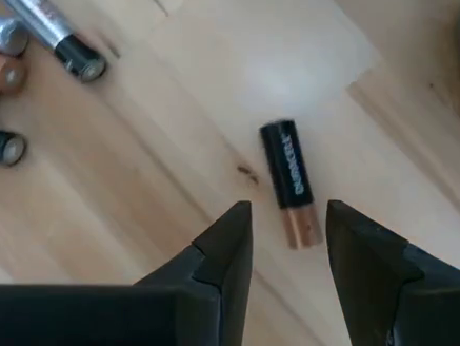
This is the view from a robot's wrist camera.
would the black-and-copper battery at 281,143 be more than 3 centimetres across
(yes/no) No.
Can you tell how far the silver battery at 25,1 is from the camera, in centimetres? About 12.7 centimetres.
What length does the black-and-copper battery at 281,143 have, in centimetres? About 4.8 centimetres.
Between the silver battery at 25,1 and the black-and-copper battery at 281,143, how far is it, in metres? About 0.110 metres.
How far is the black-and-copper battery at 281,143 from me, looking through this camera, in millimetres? About 125 millimetres.
